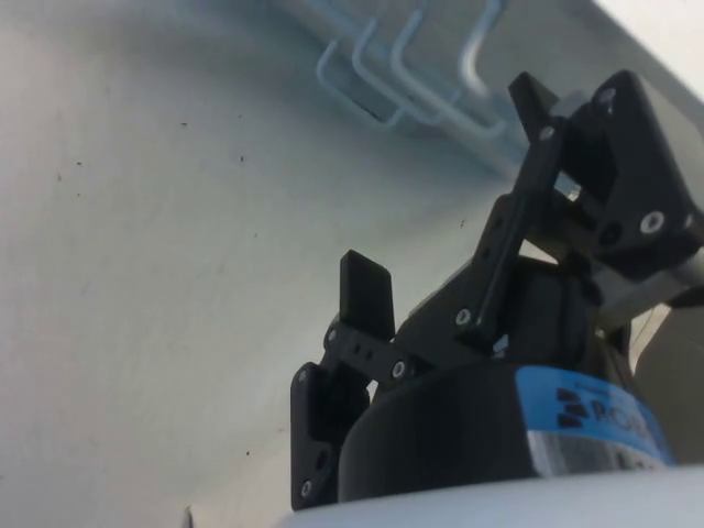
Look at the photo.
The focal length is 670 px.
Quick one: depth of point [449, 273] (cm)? Approx. 56.8 cm
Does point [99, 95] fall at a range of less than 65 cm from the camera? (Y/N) Y
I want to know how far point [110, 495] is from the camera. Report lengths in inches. Approx. 21.8 in
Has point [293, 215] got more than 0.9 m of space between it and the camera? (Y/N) N
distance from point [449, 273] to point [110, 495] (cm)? Approx. 33.6 cm
